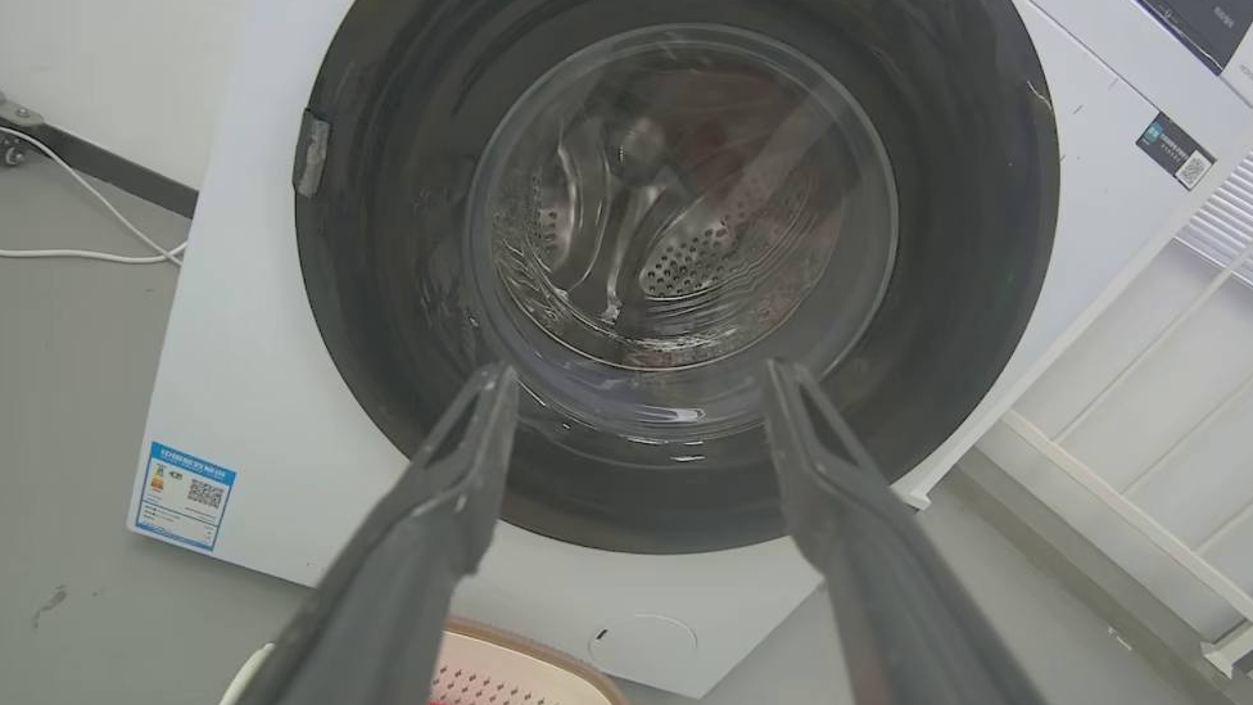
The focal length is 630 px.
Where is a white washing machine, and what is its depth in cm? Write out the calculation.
Pixel: (652, 140)
Opposite edges: (223, 105), (1080, 328)
Span in the image = √((1080 − 223)² + (328 − 105)²) = 886 px
True span ≈ 62.4 cm
Depth = focal length × true span / span in the image = 630 × 62.4 / 886 = 44.4 cm
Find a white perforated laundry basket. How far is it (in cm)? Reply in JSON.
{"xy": [550, 703], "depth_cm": 54.2}
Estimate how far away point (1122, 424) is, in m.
1.66
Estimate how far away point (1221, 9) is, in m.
0.39
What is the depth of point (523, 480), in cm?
49.6
